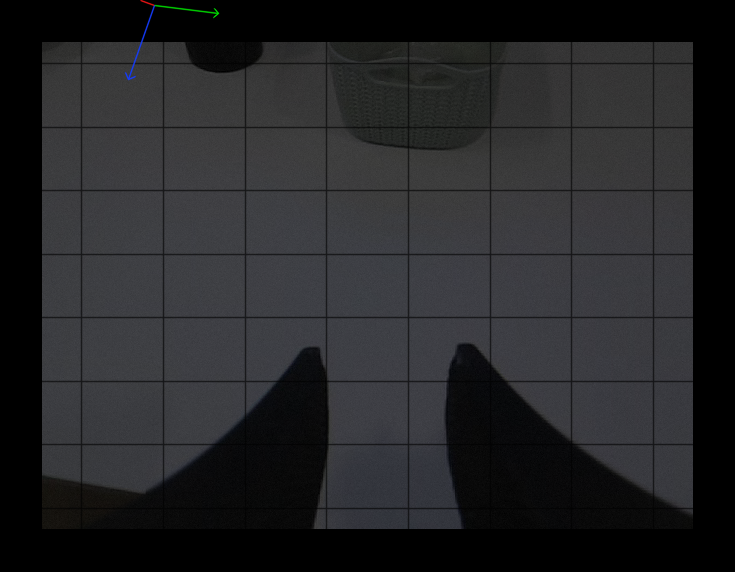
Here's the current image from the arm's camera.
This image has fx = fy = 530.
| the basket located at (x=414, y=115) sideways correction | right by 3 cm |
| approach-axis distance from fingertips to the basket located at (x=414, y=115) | 36 cm |
